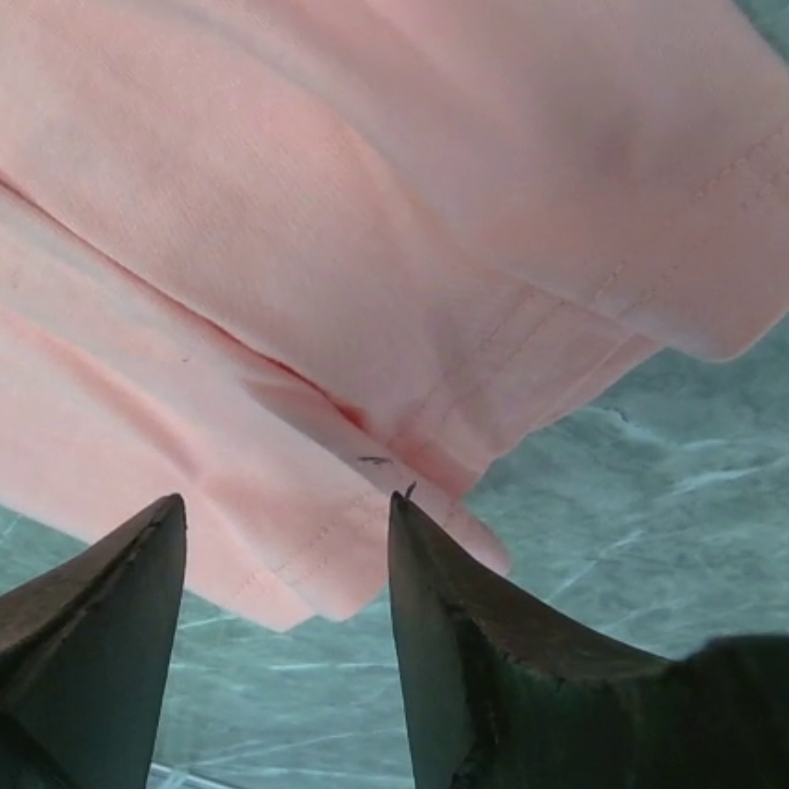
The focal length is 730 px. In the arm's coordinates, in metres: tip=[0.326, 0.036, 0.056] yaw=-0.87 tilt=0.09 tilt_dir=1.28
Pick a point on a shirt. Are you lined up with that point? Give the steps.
Shirt: pixel (260, 207)
Spot straight below the gripper: (292, 422)
Error right in the picture ≈ -0.006 m
Error up in the picture ≈ 0.048 m
Picture right, in the arm's axes = (cos(yaw), sin(yaw)) = (cos(-0.87), sin(-0.87)) = (0.645, -0.764)
Picture up, in the arm's axes = (-sin(yaw), cos(yaw)) = (0.764, 0.645)
Move = error right × picture right + error up × picture up = -0.006 × (0.645, -0.764) + 0.048 × (0.764, 0.645) = (0.033, 0.036) m
Goal = tip + move = (0.326, 0.036) + (0.033, 0.036) = (0.359, 0.072) m
Distance to move = √(0.033² + 0.036²) = 0.049 m
Lined up (within 0.02 m)? 0.049 ≥ 0.02, so no
